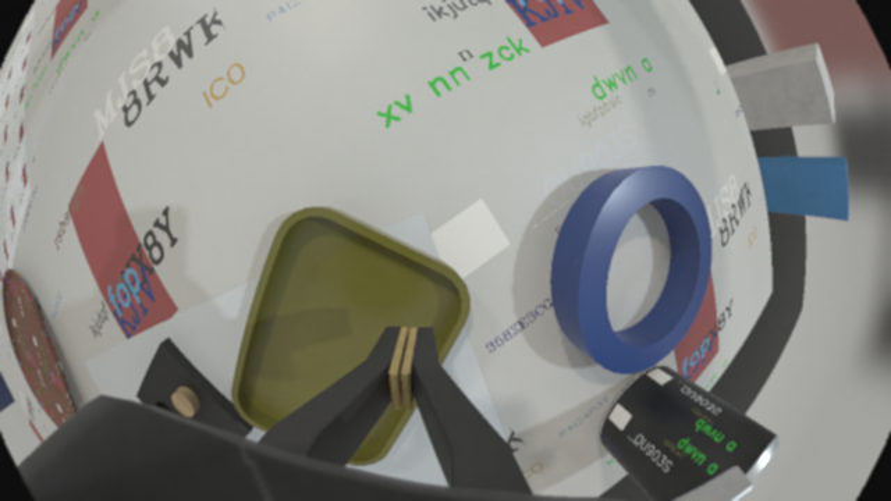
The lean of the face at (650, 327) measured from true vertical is 0 degrees.
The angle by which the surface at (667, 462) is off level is 90 degrees.
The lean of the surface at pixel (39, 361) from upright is 90 degrees.
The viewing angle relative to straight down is 13 degrees.
